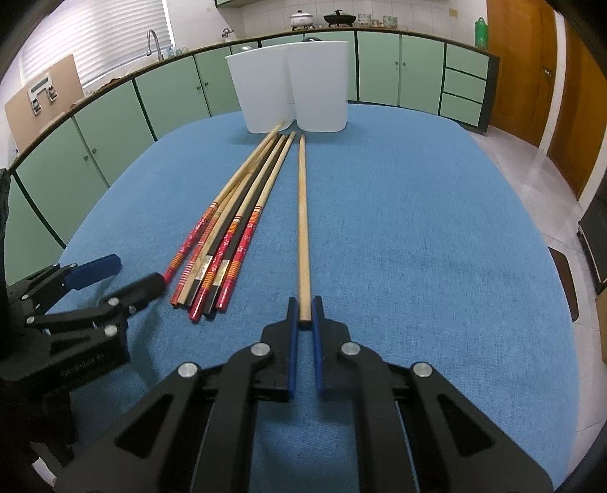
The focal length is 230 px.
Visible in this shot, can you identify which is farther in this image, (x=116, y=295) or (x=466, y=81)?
(x=466, y=81)

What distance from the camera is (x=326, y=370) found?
6.7 centimetres

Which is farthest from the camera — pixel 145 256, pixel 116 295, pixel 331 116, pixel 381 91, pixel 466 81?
pixel 381 91

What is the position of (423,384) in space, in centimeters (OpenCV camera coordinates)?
(3.5, 4.1, 5.4)

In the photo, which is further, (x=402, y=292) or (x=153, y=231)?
(x=153, y=231)

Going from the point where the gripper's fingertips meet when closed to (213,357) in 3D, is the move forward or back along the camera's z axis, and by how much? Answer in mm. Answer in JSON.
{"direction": "back", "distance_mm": 19}

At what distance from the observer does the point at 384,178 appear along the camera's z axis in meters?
0.195

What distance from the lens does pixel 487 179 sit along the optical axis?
18.9 cm

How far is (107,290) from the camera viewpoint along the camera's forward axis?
0.475ft

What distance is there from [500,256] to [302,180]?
17.5 centimetres

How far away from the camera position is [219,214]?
17.9 centimetres

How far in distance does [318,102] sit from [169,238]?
0.220 metres

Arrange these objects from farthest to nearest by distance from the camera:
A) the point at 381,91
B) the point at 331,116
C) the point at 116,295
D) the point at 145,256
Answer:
the point at 381,91 → the point at 331,116 → the point at 145,256 → the point at 116,295

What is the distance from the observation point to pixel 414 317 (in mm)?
113

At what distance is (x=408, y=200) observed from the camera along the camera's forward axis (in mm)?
174

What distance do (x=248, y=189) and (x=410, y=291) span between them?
0.154m

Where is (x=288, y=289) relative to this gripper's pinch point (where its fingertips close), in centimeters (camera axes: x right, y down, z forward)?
(-1.1, -1.2, 0.5)

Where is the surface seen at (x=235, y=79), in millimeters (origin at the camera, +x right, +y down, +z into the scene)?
(-88, -213, 228)

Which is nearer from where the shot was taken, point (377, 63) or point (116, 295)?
point (116, 295)

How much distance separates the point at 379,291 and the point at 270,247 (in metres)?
0.076

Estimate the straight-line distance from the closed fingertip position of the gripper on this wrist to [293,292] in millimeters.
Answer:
13

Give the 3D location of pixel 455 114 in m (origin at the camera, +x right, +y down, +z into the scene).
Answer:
(1.247, -1.105, 1.391)

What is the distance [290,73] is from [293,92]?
2.8cm

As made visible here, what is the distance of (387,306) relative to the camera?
0.393 feet

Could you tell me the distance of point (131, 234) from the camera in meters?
0.186

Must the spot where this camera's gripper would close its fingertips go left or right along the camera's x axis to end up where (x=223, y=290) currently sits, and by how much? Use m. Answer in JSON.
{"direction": "left", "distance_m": 0.050}
